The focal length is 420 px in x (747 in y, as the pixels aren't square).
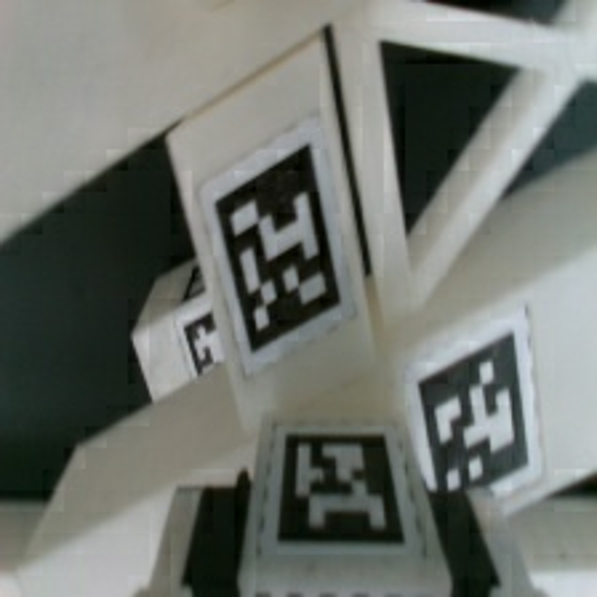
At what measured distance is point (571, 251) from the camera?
9.5 cm

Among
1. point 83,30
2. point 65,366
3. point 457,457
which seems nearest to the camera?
point 83,30

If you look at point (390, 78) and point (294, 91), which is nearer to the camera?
point (294, 91)

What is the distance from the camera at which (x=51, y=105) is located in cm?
8.5

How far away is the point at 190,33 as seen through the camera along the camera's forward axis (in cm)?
8.1

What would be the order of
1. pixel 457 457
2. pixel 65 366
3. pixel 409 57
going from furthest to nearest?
pixel 65 366
pixel 409 57
pixel 457 457

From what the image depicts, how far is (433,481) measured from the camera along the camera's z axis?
103mm

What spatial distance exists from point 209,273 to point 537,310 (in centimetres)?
7.4

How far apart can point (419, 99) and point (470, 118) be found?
2.1 centimetres

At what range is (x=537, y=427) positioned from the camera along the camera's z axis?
4.00 inches

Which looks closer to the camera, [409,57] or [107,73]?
[107,73]

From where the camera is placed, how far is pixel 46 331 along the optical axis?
198mm

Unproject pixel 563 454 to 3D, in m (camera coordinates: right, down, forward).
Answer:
(0.064, 0.022, 0.103)

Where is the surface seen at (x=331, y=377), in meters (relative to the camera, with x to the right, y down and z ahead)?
(0.006, 0.010, 0.087)

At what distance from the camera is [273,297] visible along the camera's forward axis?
0.302 feet

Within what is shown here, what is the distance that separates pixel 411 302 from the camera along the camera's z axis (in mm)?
102

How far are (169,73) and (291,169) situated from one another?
2.6 cm

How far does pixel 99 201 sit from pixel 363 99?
0.448ft

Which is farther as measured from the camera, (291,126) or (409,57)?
(409,57)

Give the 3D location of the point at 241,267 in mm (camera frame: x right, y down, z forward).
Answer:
(-13, -3, 91)

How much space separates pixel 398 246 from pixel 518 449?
0.134 ft

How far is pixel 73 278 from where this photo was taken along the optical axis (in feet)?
0.628

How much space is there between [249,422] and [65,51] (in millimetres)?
55
